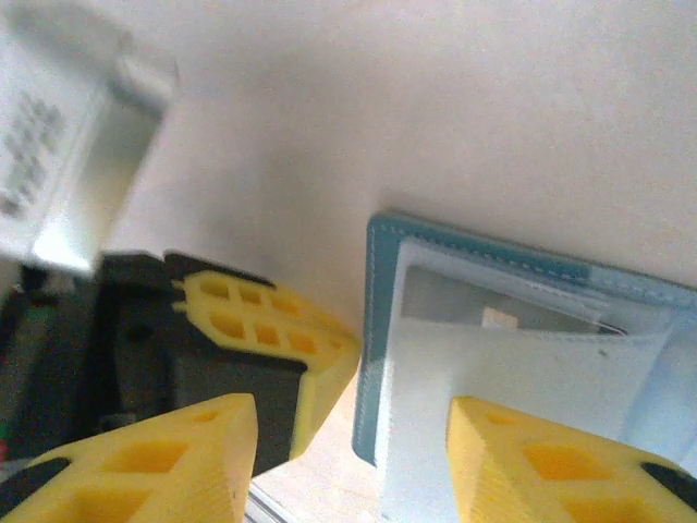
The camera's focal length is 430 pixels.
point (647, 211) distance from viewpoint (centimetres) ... 9.1
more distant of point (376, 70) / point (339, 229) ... point (339, 229)
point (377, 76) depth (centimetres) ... 11.4
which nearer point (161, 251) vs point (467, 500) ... point (467, 500)
